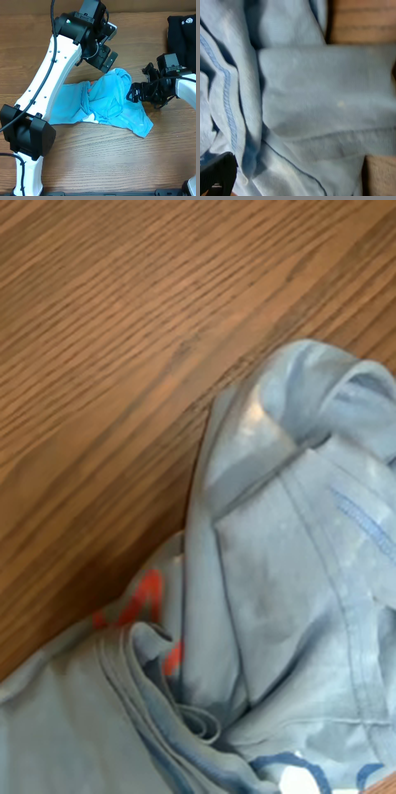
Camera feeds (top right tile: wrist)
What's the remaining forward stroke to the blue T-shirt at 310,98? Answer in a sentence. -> Looking down the gripper's axis, the fingertips are behind the blue T-shirt at 310,98 by 1.8 centimetres.
